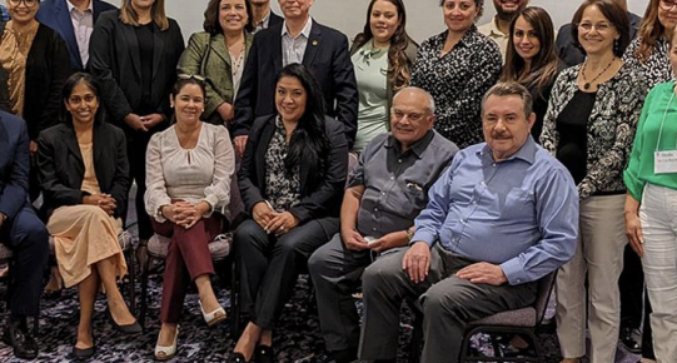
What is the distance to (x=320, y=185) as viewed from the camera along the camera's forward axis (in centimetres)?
347

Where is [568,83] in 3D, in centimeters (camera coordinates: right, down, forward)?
(89, -38, 302)

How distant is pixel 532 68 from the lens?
11.0 feet

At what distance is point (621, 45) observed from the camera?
10.00 ft

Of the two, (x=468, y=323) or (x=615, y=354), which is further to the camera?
(x=615, y=354)

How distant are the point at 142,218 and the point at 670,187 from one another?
8.66 ft

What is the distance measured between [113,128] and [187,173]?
47cm

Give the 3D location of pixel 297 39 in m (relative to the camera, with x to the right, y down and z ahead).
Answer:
(-0.21, -0.71, 3.83)

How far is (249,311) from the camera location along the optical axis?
3.26m

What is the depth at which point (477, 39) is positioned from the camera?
3.58m

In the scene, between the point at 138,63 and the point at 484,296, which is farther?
the point at 138,63

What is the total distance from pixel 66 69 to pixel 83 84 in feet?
1.22

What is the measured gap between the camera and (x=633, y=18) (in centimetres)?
399

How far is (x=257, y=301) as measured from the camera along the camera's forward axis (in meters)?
3.25

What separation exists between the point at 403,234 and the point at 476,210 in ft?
1.20

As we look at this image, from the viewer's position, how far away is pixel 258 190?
3497 millimetres

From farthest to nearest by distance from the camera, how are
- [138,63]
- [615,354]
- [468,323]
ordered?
[138,63] → [615,354] → [468,323]

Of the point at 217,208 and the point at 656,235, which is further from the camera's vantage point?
the point at 217,208

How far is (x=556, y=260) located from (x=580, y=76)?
767mm

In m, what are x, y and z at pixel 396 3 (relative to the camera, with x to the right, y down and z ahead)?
(0.28, -0.87, 3.76)

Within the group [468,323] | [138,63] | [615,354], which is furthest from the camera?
[138,63]

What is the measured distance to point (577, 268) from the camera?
120 inches

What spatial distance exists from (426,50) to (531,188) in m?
1.15
